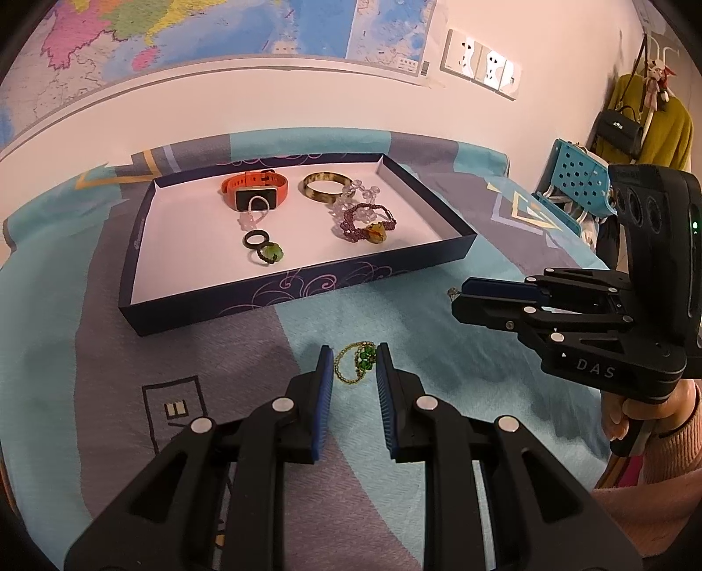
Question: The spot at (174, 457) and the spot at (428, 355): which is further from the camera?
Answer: the spot at (428, 355)

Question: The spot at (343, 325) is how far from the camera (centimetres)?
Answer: 18.2cm

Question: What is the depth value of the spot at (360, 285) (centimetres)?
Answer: 21.0cm

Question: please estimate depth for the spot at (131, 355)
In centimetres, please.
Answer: 12.9cm

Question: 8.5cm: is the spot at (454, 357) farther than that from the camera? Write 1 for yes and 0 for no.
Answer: 1

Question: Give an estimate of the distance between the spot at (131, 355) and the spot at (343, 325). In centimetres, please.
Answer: 15.1cm

